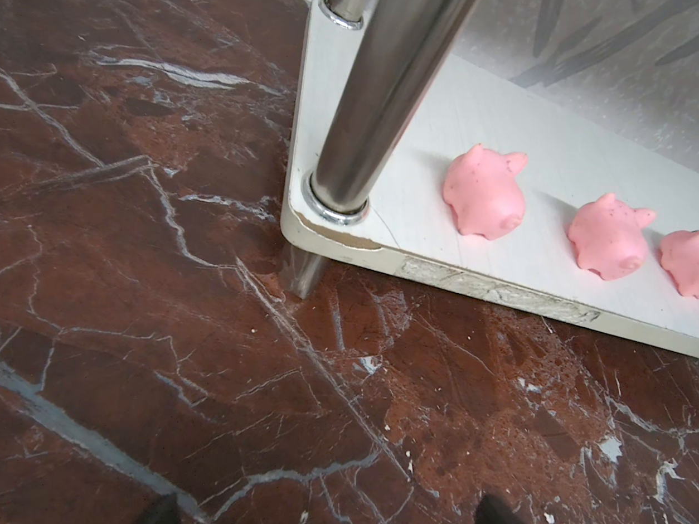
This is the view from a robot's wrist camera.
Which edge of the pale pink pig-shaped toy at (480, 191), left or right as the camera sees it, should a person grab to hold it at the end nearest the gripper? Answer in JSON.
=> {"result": "left"}
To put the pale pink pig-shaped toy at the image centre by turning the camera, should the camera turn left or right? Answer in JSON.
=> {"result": "right"}
